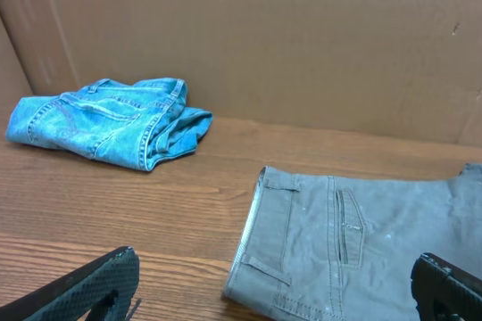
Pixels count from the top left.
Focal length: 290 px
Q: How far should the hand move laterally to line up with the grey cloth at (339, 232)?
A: right: 0.073 m
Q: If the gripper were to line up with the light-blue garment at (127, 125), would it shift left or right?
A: left
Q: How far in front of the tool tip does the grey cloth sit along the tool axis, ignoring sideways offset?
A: around 0.200 m
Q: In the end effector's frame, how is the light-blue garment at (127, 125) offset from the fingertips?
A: left: 0.232 m, then down: 0.073 m, then forward: 0.352 m
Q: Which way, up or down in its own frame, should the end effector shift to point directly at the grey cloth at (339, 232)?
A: down
